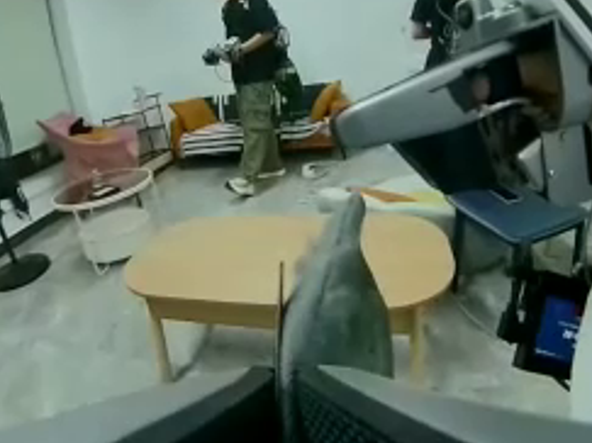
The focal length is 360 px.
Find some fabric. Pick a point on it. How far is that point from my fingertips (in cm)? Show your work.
Where the fingertips would meet: pixel (302, 353), depth ≈ 11.0 cm
Fabric: pixel (259, 120), depth ≈ 282.7 cm
Forward = object depth - fingertip depth = 282.7 - 11.0 = 271.7 cm
Right of the fingertips ≈ -15.2 cm
Down from the fingertips ≈ -56.7 cm
Straight-line distance = sqrt(forward^2 + right^2 + down^2) = sqrt(271.7^2 + (-15.2)^2 + (-56.7)^2) = 278.0 cm
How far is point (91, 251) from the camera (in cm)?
205.4
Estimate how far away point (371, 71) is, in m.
3.486
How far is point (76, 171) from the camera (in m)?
2.834
